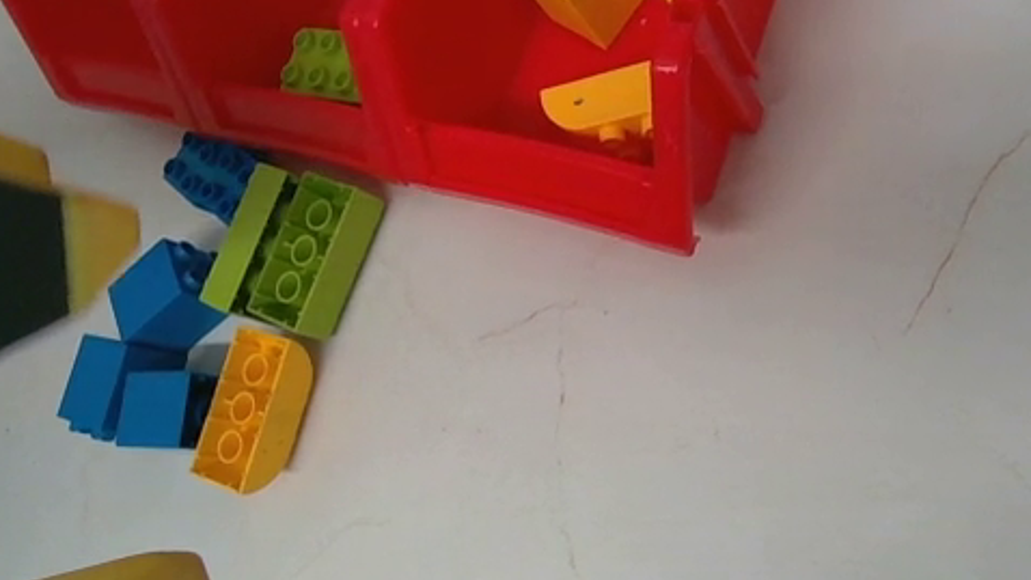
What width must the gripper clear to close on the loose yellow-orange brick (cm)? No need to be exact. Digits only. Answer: 4
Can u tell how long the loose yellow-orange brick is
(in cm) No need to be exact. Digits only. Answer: 6
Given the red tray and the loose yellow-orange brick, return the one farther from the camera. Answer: loose yellow-orange brick
